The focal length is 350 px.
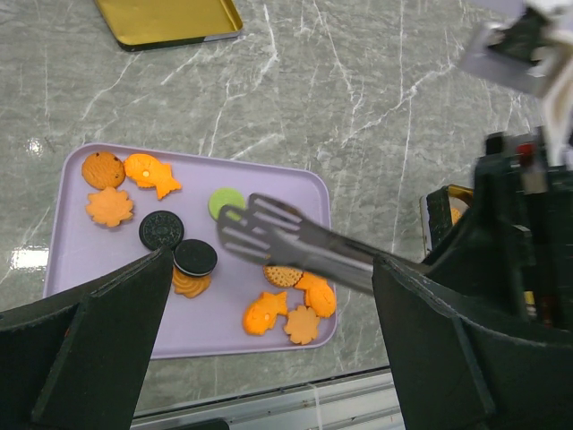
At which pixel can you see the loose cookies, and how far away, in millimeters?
(266, 313), 388 millimeters

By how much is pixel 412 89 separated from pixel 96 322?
0.646m

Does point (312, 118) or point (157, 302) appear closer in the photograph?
point (157, 302)

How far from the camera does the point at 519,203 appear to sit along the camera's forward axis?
144 mm

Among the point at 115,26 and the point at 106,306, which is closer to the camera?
the point at 106,306

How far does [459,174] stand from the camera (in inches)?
23.70

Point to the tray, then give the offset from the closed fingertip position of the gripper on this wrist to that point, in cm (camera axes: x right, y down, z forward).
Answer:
(260, 179), offset (-2.5, -6.5, 29.7)

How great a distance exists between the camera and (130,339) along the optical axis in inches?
4.34

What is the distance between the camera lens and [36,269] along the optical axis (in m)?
0.330

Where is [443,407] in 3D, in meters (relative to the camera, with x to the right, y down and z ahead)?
(0.038, 0.045, 0.083)

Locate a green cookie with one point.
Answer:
(226, 202)

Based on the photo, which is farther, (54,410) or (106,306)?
(106,306)

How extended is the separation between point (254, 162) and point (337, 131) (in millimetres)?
147

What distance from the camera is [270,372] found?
0.389 metres

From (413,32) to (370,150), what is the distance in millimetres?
305

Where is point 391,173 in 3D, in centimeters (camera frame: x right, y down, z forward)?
(16.4, -6.8, 54.1)

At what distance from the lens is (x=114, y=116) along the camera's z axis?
399 millimetres

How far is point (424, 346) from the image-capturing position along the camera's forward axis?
0.307 ft

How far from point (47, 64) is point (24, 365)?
43.3cm

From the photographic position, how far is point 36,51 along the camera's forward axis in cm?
38.5
